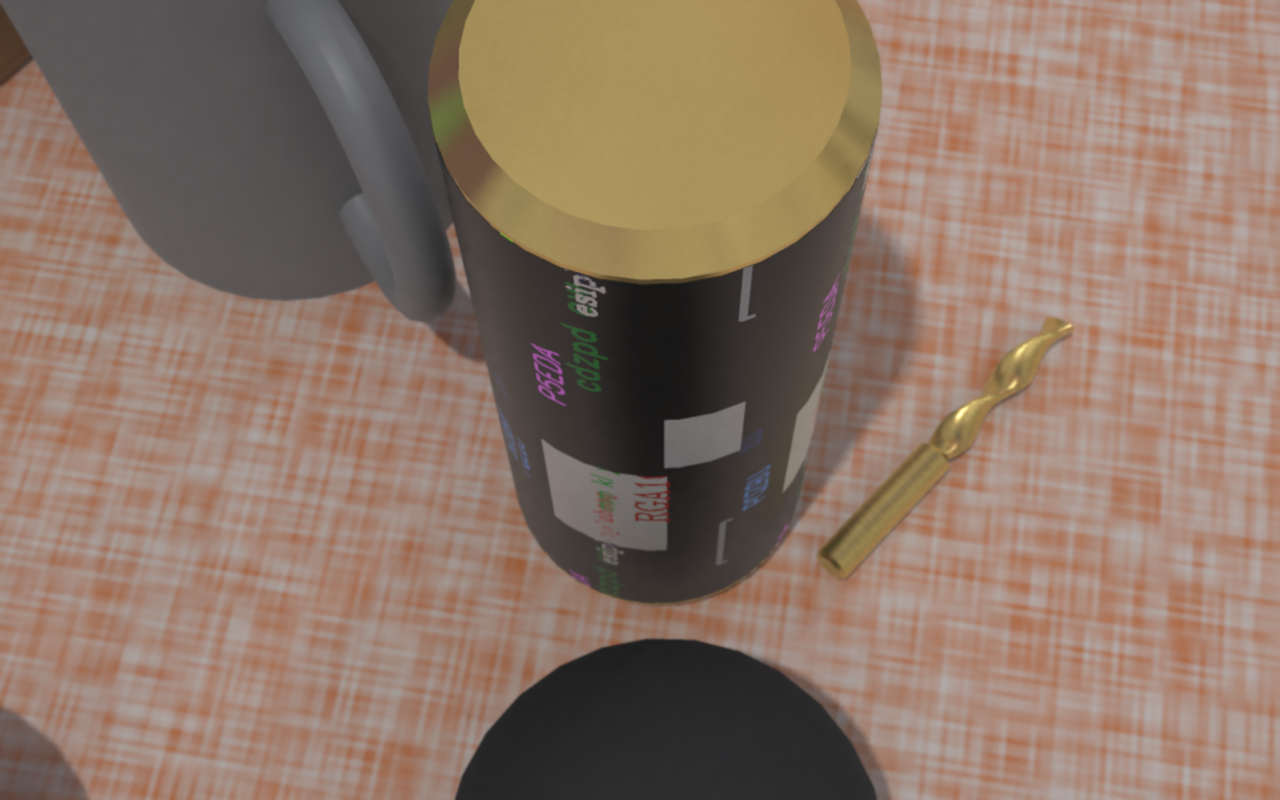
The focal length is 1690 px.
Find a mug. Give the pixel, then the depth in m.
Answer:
(262,138), 0.279 m

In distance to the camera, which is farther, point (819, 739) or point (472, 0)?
point (819, 739)

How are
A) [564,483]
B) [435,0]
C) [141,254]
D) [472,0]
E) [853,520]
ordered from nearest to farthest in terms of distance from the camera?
[472,0]
[564,483]
[435,0]
[853,520]
[141,254]

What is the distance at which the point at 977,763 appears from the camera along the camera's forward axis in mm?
294

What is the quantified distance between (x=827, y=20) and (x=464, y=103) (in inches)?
1.69

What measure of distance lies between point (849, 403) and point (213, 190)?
0.404 ft

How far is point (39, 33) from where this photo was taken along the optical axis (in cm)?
26.3

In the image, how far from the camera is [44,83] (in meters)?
0.352

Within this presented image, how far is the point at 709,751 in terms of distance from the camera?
0.231m

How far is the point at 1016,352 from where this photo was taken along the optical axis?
31.9cm

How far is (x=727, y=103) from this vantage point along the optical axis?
0.190 meters

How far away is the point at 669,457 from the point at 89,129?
0.413 ft

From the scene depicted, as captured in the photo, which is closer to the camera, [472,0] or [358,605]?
[472,0]

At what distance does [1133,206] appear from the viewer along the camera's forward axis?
1.107ft

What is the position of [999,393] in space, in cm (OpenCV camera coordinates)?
(6.7, -0.1, 31.4)

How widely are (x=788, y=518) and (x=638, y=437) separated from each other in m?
0.078

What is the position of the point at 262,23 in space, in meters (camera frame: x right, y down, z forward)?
(-0.057, -0.056, 0.253)

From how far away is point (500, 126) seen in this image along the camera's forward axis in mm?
190
